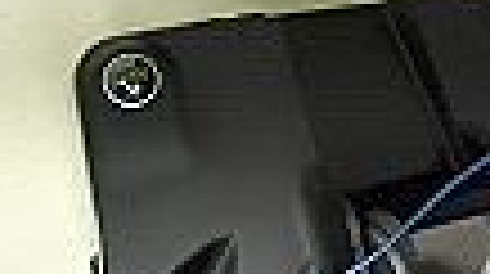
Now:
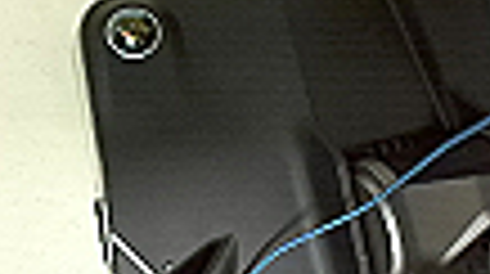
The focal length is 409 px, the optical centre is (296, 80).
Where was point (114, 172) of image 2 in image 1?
[111, 229]
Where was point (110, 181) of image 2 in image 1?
[105, 239]
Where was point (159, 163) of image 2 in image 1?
[160, 218]
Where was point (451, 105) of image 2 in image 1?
[460, 142]
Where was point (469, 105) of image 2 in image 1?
[476, 142]
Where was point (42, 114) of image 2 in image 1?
[37, 150]
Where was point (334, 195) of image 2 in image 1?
[344, 247]
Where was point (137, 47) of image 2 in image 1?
[135, 94]
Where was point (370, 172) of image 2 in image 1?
[378, 224]
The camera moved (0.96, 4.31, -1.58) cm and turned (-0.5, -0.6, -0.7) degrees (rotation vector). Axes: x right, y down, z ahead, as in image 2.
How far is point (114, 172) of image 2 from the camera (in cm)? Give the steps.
In image 1: (111, 229)
Lens distortion: small
With the camera's turn undone = (111, 229) rotated by (0.5, 0.6, 0.7) degrees = (115, 222)
Disparity in y = 222 − 172 = 50 px
Pixels from centre = 222 − 80 = 142 px
Depth = (focal length × move down − pixels from centre × move ahead) ÷ disparity = (409 × 4.31 − 142 × (-1.58)) ÷ 50 = (1762.79 − (-224.36)) ÷ 50 = 1987.15 ÷ 50 = 39.7 cm
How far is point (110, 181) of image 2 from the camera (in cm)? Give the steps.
In image 1: (105, 239)
Lens distortion: small
With the camera's turn undone = (105, 239) rotated by (0.5, 0.6, 0.7) degrees = (109, 232)
Disparity in y = 232 − 181 = 51 px
Pixels from centre = 232 − 80 = 152 px
Depth = (focal length × move down − pixels from centre × move ahead) ÷ disparity = (409 × 4.31 − 152 × (-1.58)) ÷ 51 = (1762.79 − (-240.16)) ÷ 51 = 2002.95 ÷ 51 = 39.3 cm
